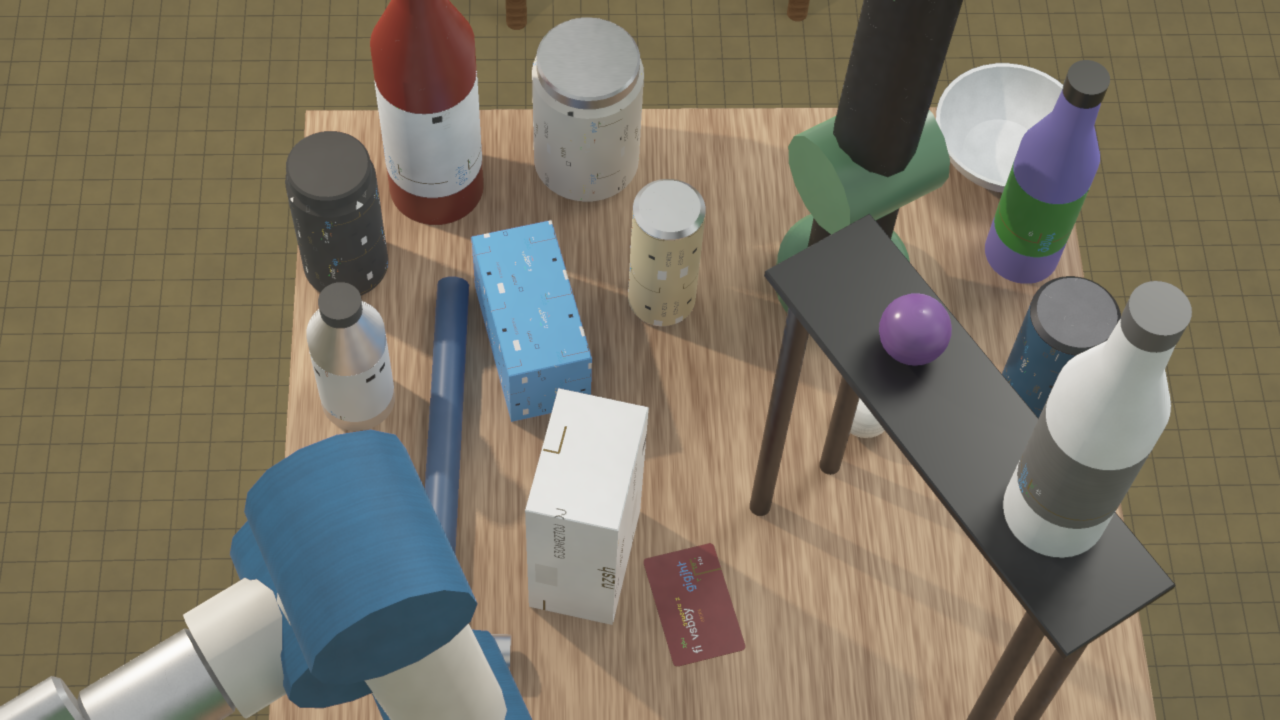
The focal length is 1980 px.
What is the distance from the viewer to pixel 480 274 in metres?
1.488

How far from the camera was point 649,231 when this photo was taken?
4.706 ft

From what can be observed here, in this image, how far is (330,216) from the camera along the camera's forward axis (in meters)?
1.441

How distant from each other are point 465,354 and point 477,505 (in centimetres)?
12.1

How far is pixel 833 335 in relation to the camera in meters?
1.200

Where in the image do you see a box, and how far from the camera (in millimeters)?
(585, 505), 1288 millimeters

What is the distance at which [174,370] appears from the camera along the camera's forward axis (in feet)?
7.852

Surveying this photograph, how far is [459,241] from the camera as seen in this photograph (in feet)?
5.181

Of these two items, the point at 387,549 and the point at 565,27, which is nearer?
the point at 387,549

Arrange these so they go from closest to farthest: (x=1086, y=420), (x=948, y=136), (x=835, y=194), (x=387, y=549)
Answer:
(x=387, y=549) < (x=1086, y=420) < (x=835, y=194) < (x=948, y=136)

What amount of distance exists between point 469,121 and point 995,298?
1.435 feet

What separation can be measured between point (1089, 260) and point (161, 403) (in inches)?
45.85

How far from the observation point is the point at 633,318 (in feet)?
5.087

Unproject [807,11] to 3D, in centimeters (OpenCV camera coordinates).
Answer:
(22.6, -47.0, 267.7)

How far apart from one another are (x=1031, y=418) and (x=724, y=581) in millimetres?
342

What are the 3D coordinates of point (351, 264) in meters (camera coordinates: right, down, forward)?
(-0.219, -0.072, 1.502)

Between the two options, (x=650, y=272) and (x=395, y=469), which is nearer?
(x=395, y=469)

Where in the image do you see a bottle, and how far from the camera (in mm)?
(1049,181), 1457 mm

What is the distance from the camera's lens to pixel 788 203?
1.608m
